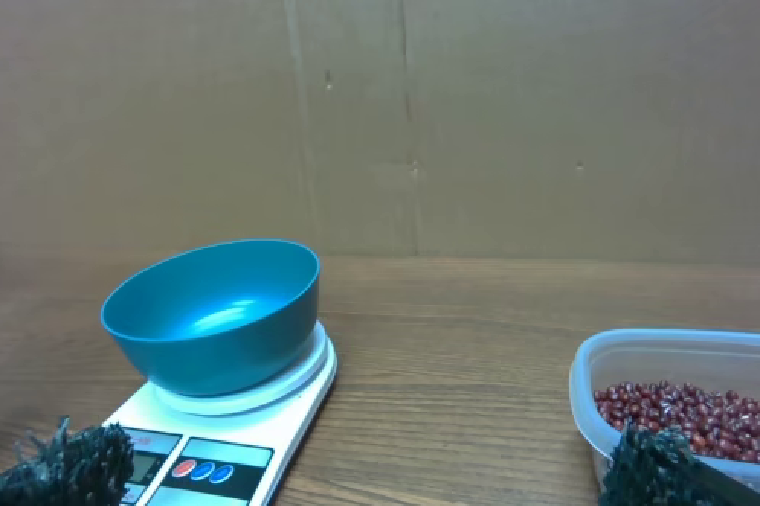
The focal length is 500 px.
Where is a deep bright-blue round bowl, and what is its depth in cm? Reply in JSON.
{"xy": [211, 317], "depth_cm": 45.7}
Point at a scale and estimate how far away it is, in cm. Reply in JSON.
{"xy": [217, 444], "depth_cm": 34.0}
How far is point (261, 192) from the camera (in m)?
0.689
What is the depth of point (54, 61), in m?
0.703
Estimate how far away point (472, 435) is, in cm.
35.2
